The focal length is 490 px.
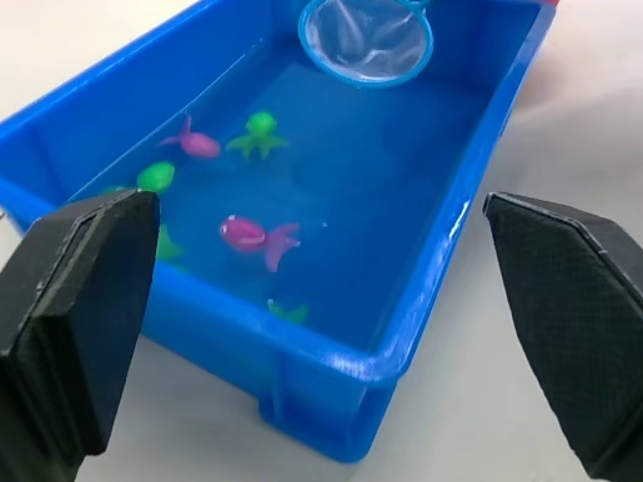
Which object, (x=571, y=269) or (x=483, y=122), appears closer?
(x=571, y=269)

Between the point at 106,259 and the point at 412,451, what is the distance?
0.163 m

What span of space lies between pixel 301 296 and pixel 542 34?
0.216m

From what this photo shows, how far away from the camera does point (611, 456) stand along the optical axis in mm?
68

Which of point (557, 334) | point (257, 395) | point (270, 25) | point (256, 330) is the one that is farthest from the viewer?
point (270, 25)

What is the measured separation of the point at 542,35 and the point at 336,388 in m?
0.250

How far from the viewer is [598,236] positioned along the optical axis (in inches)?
2.86

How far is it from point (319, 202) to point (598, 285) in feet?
0.670

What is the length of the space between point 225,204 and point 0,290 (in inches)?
8.14

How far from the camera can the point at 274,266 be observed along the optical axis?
0.237m

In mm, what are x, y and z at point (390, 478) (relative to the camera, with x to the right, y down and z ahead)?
(26, 90, 188)

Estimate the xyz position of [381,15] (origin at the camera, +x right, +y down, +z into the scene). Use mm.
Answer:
(33, -125, 272)

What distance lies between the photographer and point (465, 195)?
0.651 feet

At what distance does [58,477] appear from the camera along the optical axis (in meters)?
0.065

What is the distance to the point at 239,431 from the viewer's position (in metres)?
0.195

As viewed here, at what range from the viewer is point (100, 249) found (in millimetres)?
66

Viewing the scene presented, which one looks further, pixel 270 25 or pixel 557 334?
pixel 270 25

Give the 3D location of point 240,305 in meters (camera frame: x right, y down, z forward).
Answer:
(-0.026, 0.021, 0.157)

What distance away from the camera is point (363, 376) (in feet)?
0.470

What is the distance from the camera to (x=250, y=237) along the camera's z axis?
9.38 inches

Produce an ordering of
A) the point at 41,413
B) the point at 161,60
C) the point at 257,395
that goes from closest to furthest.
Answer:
the point at 41,413
the point at 257,395
the point at 161,60

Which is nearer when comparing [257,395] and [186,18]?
[257,395]

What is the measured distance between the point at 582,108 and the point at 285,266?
26.2cm
